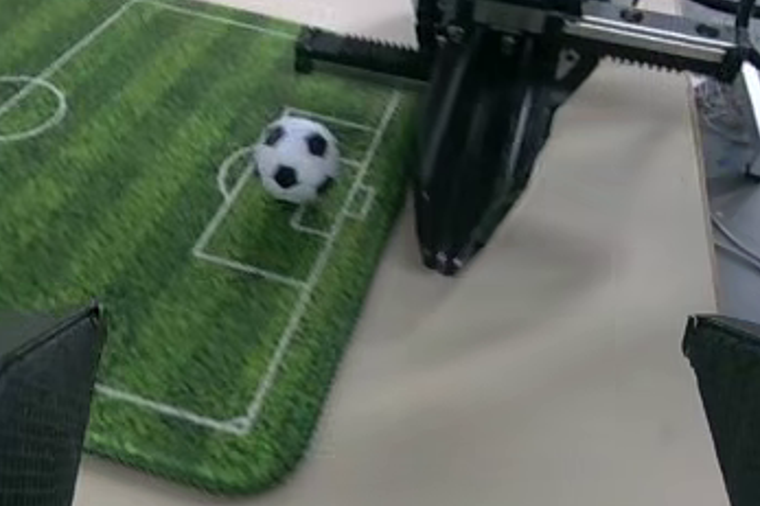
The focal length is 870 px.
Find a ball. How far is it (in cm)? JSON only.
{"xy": [298, 152], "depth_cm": 21.3}
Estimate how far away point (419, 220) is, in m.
0.208
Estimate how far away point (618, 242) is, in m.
0.236
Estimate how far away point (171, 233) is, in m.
0.207
